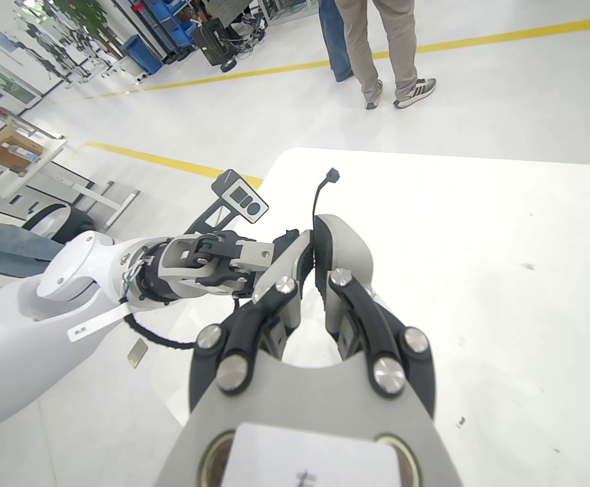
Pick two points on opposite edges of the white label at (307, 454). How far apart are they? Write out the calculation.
True span ≈ 3.6 cm
Edge pixels: (230, 454), (396, 454)
Apparent span = 396 − 230 = 166 px
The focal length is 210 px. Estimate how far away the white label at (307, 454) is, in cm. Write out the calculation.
Depth = focal length × true span ÷ apparent span = 210 × 3.6 ÷ 166 = 4.6 cm
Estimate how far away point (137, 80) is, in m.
4.20
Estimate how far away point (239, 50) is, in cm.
313.8
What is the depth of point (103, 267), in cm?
19.2
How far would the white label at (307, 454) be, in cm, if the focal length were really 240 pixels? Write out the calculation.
Depth = focal length × true span ÷ apparent span = 240 × 3.6 ÷ 166 = 5.2 cm
